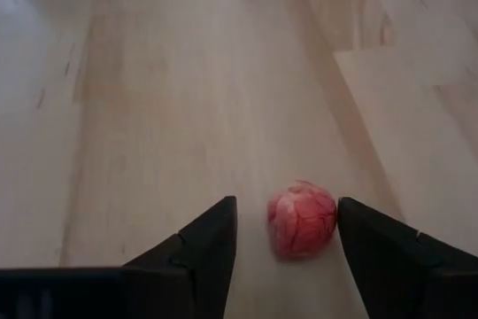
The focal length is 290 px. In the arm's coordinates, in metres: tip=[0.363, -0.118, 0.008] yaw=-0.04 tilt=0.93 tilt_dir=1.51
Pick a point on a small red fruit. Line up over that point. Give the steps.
Small red fruit: at (303, 218)
Spot straight below the gripper: (287, 212)
Offset right in the image ≈ 0.005 m
Offset up in the image ≈ -0.006 m
Image right, in the arm's axes = (cos(yaw), sin(yaw)) = (cos(-0.04), sin(-0.04)) = (0.999, -0.040)
Image up, in the arm's axes = (-sin(yaw), cos(yaw)) = (0.040, 0.999)
Move = offset right · image right + offset up · image up = 0.005 · (0.999, -0.040) + (-0.006) · (0.040, 0.999) = (0.005, -0.006) m
New position = tip + move = (0.363, -0.118) + (0.005, -0.006) = (0.368, -0.124) m
Length of the move = √(0.005² + (-0.006)²) = 0.008 m
Lined up before the move (within 0.02 m)? 0.008 < 0.02, so yes
